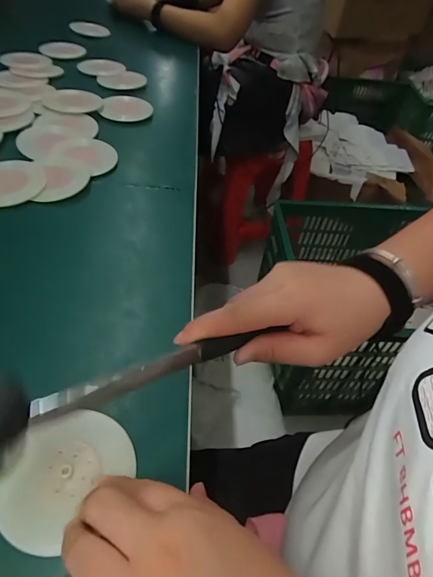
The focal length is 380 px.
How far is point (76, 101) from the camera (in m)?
0.60
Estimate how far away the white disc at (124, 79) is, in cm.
70.6
